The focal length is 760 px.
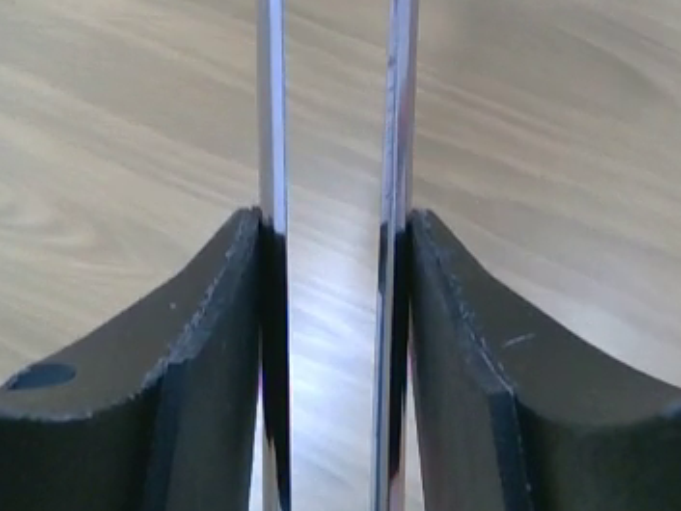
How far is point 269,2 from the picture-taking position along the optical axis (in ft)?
1.032

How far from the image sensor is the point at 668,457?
3.5 cm

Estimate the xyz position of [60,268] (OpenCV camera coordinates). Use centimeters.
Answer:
(-12.5, 0.6, 33.7)

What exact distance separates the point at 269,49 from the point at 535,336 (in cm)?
25.4

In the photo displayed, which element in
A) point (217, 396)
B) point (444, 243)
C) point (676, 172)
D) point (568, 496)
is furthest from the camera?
point (676, 172)

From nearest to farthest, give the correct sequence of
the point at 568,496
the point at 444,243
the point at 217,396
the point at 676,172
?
the point at 568,496 < the point at 217,396 < the point at 444,243 < the point at 676,172

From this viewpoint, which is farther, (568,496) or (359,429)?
(359,429)

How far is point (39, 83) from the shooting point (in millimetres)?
331

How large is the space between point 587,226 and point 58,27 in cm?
24.4

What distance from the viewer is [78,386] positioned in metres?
0.073

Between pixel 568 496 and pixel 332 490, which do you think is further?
pixel 332 490

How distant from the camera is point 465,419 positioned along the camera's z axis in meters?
0.070

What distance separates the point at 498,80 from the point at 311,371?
0.147 metres

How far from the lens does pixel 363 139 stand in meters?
0.318

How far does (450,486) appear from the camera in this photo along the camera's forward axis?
2.78 inches

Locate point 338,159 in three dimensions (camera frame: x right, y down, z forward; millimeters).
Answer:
(-1, -41, 320)

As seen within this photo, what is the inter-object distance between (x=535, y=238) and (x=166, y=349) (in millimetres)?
251

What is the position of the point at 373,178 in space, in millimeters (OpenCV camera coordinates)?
(14, -33, 319)

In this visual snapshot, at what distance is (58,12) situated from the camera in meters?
0.326

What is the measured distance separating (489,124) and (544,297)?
7.6 centimetres

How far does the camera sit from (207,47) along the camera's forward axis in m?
0.321

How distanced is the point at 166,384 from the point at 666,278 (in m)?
0.281

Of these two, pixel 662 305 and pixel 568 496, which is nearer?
pixel 568 496
